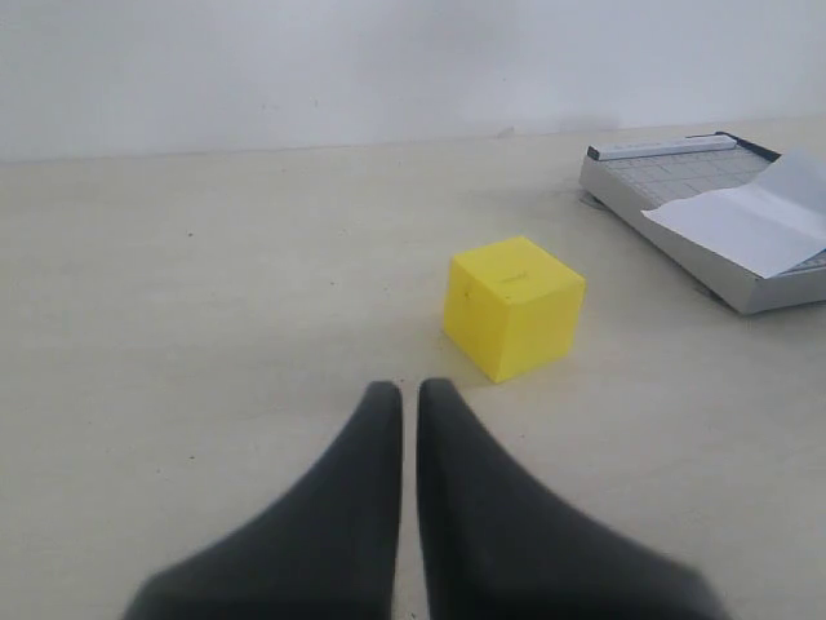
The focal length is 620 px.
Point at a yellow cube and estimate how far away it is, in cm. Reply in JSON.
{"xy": [514, 300], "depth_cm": 35.7}
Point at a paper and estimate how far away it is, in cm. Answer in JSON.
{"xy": [764, 225], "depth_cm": 50.0}
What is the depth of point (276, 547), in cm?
6.9
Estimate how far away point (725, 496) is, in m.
0.33
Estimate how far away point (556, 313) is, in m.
0.38
